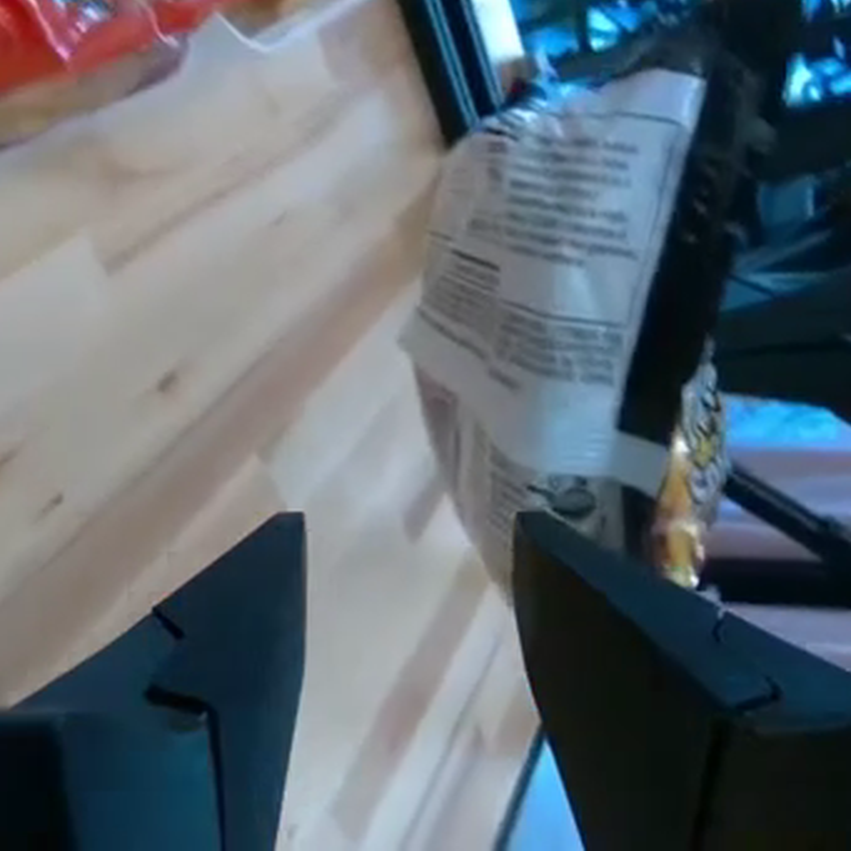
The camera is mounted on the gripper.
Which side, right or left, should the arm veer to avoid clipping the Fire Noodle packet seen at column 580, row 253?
left
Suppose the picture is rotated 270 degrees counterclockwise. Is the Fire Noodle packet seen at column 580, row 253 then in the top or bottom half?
bottom
